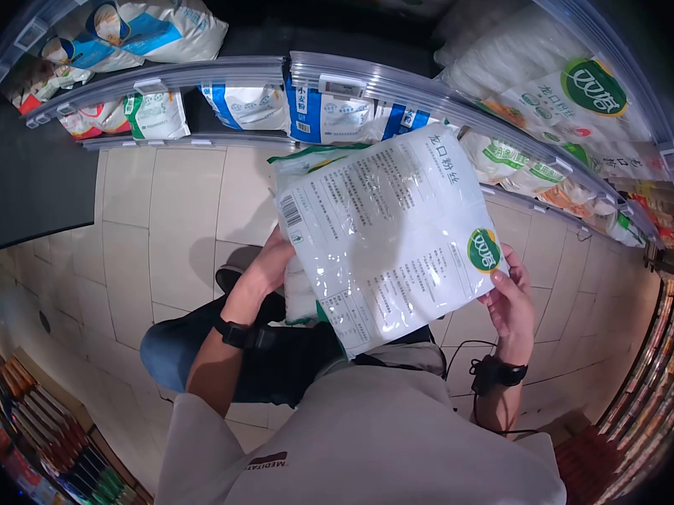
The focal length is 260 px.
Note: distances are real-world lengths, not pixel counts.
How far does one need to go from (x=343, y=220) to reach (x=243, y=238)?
1.944 feet

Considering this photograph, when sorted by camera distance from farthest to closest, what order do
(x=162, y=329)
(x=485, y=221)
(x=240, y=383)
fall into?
(x=240, y=383) > (x=162, y=329) > (x=485, y=221)

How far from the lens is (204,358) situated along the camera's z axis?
13.39 inches

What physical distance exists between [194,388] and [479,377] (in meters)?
0.452

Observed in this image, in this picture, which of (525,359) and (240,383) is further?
(240,383)

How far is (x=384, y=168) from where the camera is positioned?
299mm

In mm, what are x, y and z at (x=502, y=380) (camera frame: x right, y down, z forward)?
(271, 209, 320)

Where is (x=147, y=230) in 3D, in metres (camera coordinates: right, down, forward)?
(-0.694, -0.081, 0.761)

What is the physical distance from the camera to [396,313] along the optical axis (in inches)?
12.34

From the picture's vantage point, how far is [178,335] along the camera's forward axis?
37.5 centimetres

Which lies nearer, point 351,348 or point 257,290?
point 351,348

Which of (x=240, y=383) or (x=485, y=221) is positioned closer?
(x=485, y=221)

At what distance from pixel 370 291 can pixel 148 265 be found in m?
0.890

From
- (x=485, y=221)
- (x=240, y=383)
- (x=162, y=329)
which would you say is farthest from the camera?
(x=240, y=383)

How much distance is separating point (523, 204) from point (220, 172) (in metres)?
1.036

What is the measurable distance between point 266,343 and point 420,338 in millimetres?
338

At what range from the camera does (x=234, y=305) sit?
0.375 meters

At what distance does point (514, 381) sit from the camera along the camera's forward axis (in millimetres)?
311

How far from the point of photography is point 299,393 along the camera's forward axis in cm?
47.7

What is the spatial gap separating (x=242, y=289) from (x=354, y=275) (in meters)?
0.182

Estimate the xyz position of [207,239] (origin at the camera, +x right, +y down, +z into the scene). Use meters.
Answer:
(-0.435, -0.043, 0.793)

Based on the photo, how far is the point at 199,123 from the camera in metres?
0.590

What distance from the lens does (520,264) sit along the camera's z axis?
1.083ft
